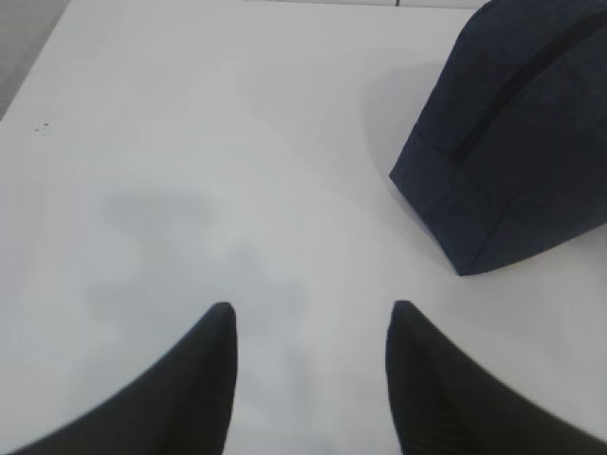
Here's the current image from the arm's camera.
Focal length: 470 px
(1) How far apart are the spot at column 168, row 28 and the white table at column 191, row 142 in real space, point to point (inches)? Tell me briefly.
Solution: ~8.5 inches
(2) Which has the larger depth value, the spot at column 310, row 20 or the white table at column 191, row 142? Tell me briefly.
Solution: Farther: the spot at column 310, row 20
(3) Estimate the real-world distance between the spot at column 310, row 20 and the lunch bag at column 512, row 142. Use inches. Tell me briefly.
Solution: Roughly 16.2 inches in a straight line.
